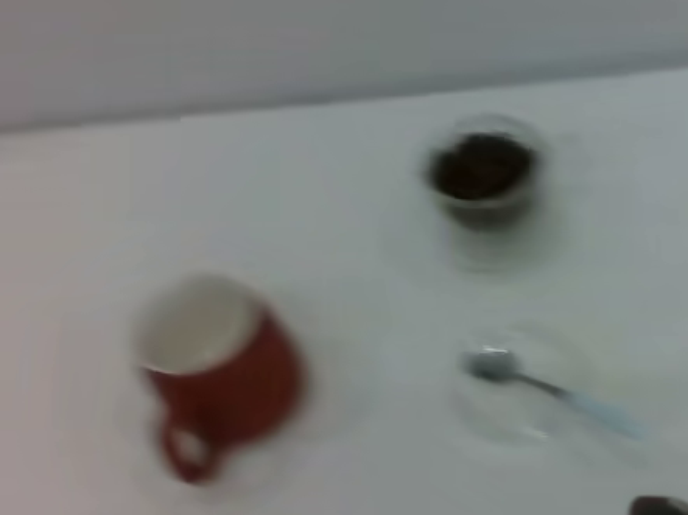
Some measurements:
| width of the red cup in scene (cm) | 8 |
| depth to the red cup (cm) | 56 |
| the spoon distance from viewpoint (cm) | 61 |
